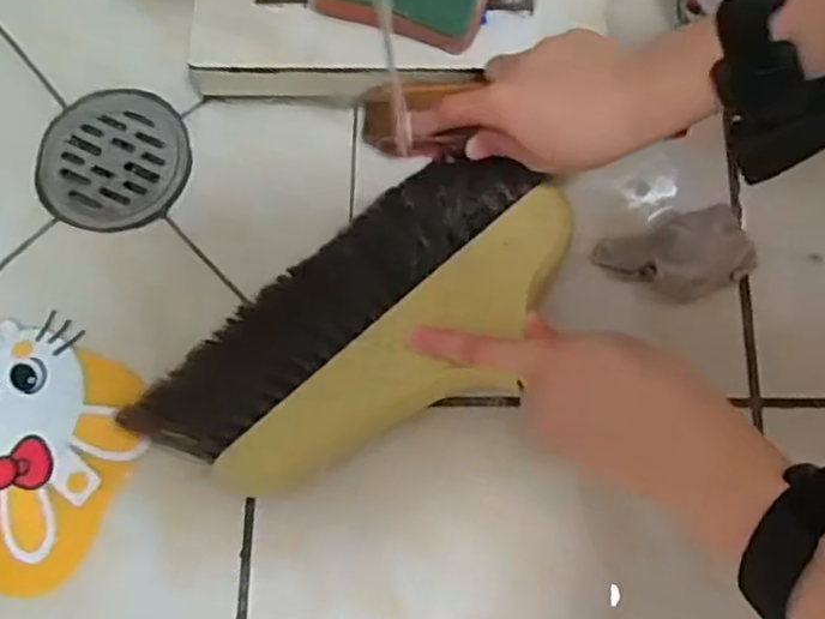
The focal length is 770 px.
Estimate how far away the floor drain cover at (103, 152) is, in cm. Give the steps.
Edges: (35, 162), (192, 162)
Real span ≈ 10.6 cm
Span in the image = 192 - 35 = 157 px
Depth = focal length · real span / span in the image = 770 · 10.6 / 157 = 52.0 cm
